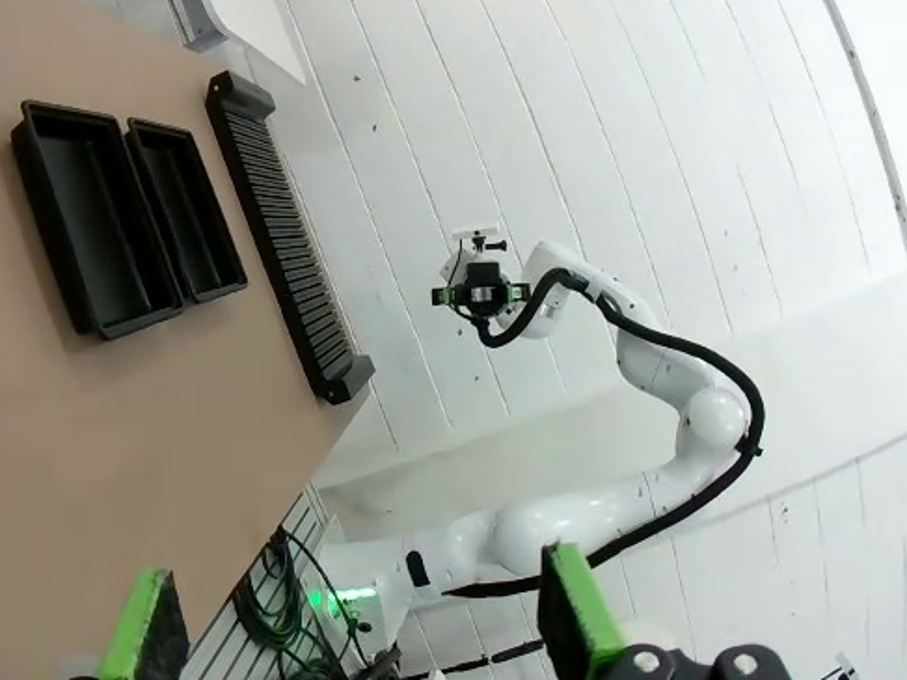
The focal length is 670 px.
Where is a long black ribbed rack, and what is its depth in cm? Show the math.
Position in the image: (338, 371)
Endpoints: (226, 71), (349, 397)
Size in the image = √((349 − 226)² + (397 − 71)²) = 348 px
Physical size ≈ 47.0 cm
Distance from the camera = focal length × physical size ÷ size in the image = 670 × 47.0 ÷ 348 = 90.5 cm
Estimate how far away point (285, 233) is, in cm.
92.4
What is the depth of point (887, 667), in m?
2.061
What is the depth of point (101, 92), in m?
0.585
